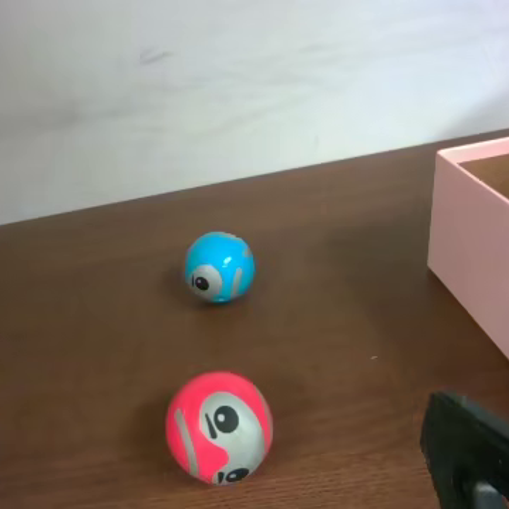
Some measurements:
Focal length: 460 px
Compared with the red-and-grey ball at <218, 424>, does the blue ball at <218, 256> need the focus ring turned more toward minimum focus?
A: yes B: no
B: no

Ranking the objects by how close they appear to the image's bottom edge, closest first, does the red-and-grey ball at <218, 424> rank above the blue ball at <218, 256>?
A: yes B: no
A: yes

